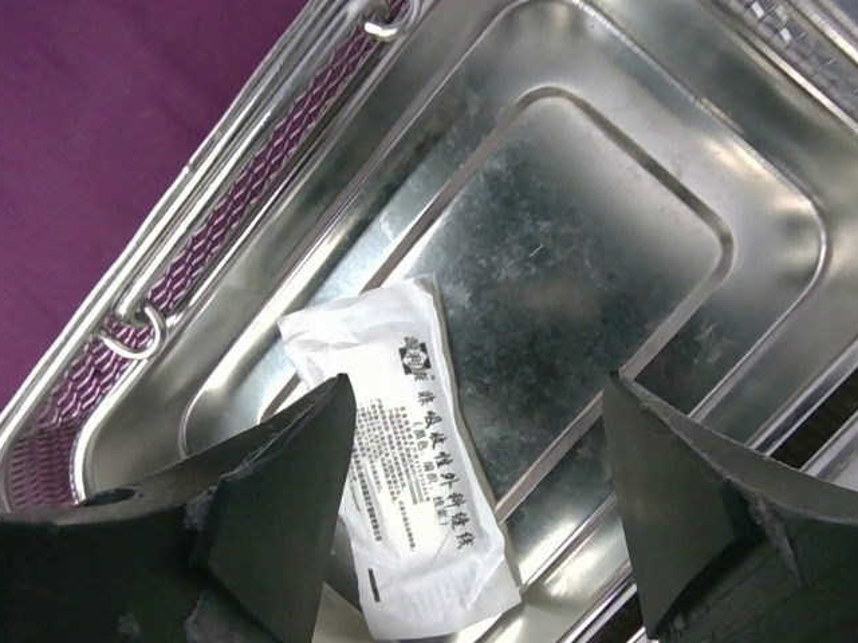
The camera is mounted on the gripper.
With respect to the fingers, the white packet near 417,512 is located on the left.
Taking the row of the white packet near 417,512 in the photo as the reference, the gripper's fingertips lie above it.
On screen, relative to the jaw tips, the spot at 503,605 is lower.
